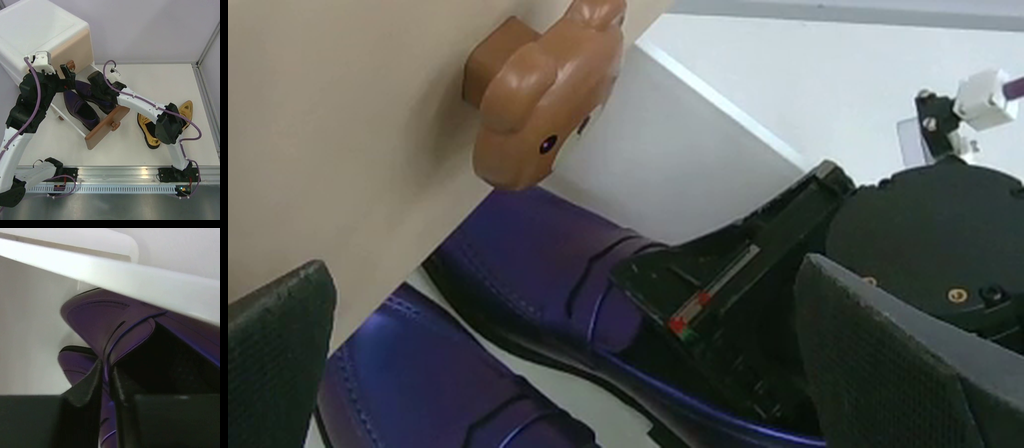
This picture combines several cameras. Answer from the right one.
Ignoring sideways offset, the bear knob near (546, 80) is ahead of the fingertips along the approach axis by 0.06 m.
